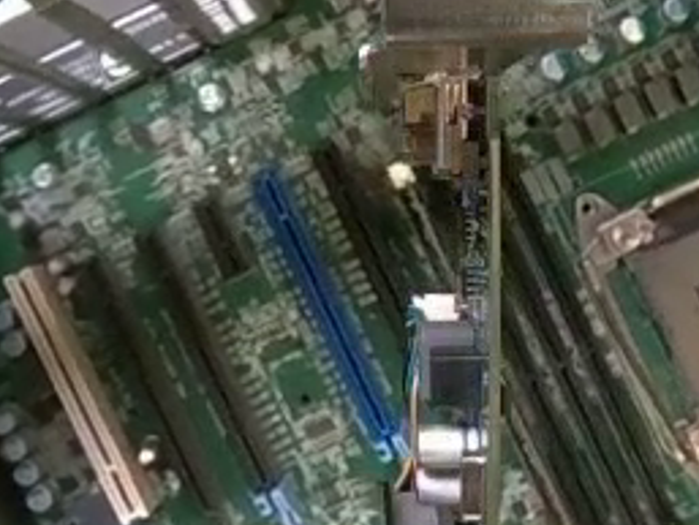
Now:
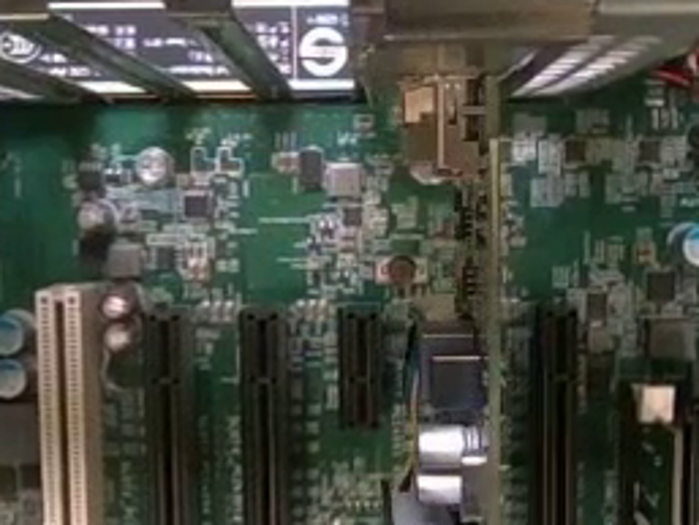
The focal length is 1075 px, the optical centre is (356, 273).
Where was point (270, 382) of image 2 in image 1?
[170, 274]
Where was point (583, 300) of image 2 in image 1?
[344, 137]
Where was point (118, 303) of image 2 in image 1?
[56, 264]
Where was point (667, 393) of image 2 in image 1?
[404, 164]
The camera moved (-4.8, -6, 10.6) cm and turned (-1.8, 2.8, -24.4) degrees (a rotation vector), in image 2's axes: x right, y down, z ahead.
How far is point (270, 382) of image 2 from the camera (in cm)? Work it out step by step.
Match in image 1: (170, 274)
Lens distortion: small
Without the rotation = (170, 274) rotated by (1.8, -2.8, 24.4) degrees = (140, 152)
Disparity in y = 152 - 382 = -230 px
Pixels from centre = 152 - 273 = -121 px
Depth = (focal length * move down - pixels from centre * move ahead) / disparity = (1075 * (-6) - (-121) * 10.6) / (-230) = (-6450 - (-1282.6)) / (-230) = -5167.4 / (-230) = 22.5 cm
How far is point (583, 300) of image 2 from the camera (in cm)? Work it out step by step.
Match in image 1: (344, 137)
Lens distortion: small
Without the rotation = (344, 137) rotated by (1.8, -2.8, 24.4) degrees = (357, 100)
Disparity in x = 357 - 583 = -226 px
Pixels from centre = 357 - 356 = 1 px
Depth = (focal length * move right - pixels from centre * move ahead) / disparity = (1075 * (-4.8) - 1 * 10.6) / (-226) = (-5160 - 10.6) / (-226) = -5170.6 / (-226) = 22.9 cm
